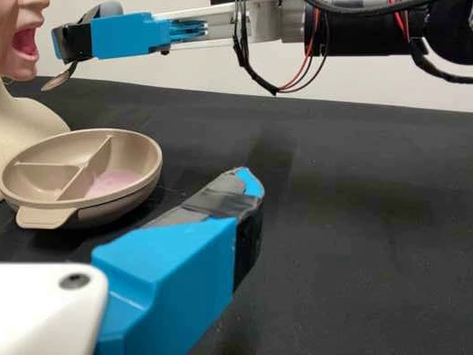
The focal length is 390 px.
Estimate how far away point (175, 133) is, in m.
0.577
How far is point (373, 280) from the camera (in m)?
0.323
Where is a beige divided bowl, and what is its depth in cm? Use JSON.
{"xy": [78, 178], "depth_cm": 40.3}
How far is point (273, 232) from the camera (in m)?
0.377
